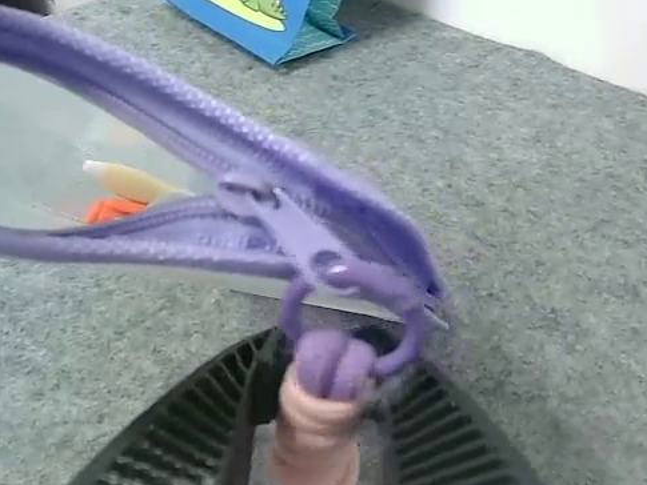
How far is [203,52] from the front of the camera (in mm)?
491

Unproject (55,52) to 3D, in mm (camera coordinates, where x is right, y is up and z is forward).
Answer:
(-52, 37, 119)

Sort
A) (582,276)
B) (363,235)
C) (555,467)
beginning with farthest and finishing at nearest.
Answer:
(582,276) > (555,467) > (363,235)

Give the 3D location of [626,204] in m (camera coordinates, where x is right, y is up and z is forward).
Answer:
(0.170, 0.021, 0.332)

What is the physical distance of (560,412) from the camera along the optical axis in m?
0.247

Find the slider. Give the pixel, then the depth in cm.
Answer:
[299,233], 11.2 cm

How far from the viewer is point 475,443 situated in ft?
0.310

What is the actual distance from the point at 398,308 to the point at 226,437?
3.8cm

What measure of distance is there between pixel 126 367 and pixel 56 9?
1.050 metres

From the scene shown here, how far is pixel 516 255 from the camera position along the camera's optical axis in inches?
12.25

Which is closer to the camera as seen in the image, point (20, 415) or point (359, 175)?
point (20, 415)

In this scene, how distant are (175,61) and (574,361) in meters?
0.373

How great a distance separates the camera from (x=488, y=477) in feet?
0.287

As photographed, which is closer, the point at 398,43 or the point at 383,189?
the point at 383,189

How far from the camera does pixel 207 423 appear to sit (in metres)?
0.098

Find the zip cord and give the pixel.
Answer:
(312, 440)

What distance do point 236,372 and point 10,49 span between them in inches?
3.03

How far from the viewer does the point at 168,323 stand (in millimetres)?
296

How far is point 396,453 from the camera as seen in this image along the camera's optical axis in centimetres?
9.6
